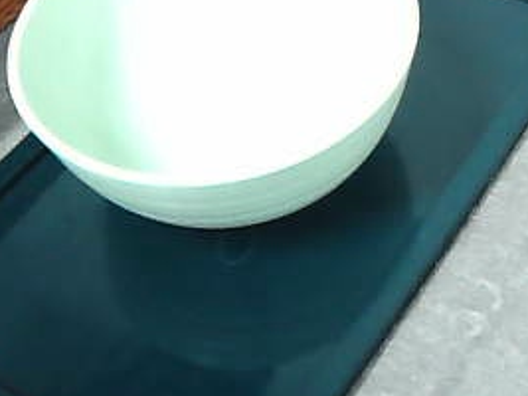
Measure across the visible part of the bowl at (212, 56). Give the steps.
Physical span ≈ 12.8 cm
Opposite edges: (8, 62), (410, 62)
Span in the image = 410 − 8 = 402 px
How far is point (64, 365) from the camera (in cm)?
29.4
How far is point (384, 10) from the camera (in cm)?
30.7
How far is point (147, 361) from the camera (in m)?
0.292
